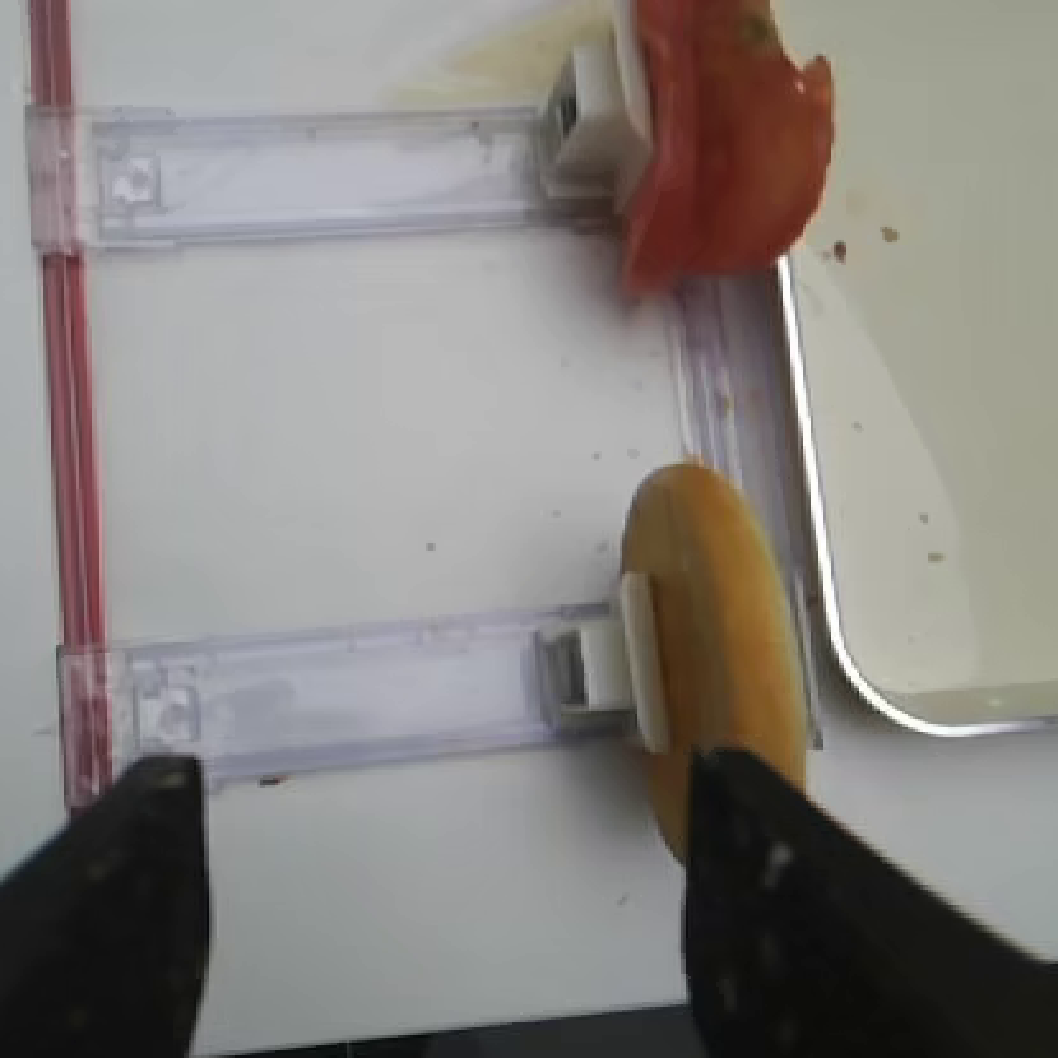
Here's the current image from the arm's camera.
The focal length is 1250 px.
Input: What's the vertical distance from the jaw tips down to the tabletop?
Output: 196 mm
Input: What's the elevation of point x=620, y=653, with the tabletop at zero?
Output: 46 mm
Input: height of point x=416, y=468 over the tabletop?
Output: 0 mm
